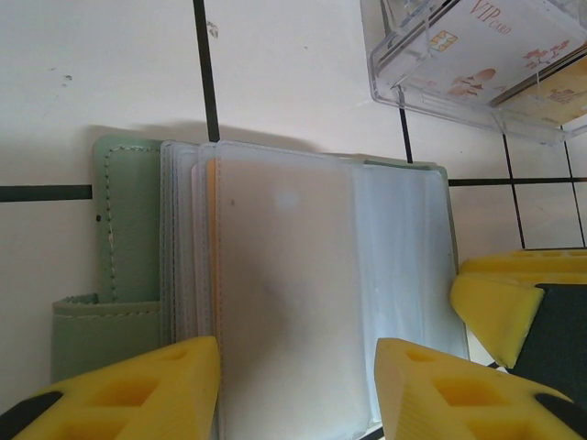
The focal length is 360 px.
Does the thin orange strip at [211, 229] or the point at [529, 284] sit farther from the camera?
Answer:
point at [529, 284]
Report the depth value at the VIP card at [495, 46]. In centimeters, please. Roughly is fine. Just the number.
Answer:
16
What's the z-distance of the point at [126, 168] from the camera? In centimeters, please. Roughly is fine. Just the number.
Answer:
10
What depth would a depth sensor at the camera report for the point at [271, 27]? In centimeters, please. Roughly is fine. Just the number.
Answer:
14
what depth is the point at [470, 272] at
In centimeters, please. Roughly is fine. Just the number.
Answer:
17
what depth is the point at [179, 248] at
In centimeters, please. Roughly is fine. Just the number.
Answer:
10
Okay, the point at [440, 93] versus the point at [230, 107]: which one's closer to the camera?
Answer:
point at [230, 107]
